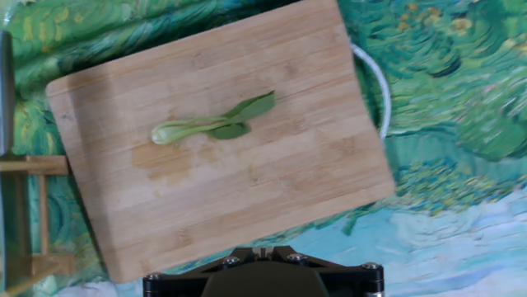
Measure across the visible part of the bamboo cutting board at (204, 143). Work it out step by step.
Physical size ≈ 32.5 cm
Edges: (78, 185), (360, 93)
Size in pixels = √((360 - 78)² + (185 - 93)²) = 297 px
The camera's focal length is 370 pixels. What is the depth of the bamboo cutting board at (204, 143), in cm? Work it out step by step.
Distance = focal length · physical size / size in pixels = 370 · 32.5 / 297 = 40.5 cm
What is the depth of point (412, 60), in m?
0.422
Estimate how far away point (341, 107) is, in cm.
40.8
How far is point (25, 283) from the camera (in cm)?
35.7
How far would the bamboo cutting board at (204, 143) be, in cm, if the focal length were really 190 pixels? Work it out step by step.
Distance = focal length · physical size / size in pixels = 190 · 32.5 / 297 = 20.8 cm
